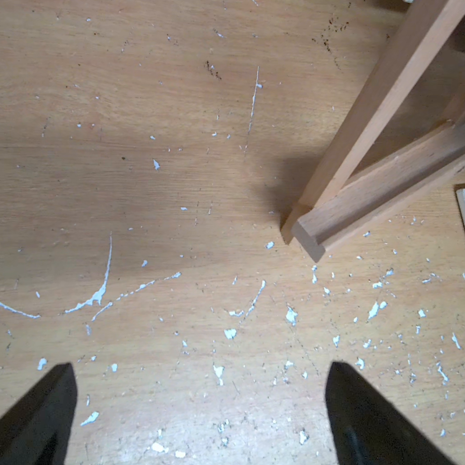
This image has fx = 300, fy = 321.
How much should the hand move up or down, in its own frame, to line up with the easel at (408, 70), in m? Up: 0.078 m.
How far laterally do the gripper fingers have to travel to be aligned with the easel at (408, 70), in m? Right: 0.098 m.
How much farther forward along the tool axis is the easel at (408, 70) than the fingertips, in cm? ~8.9 cm.
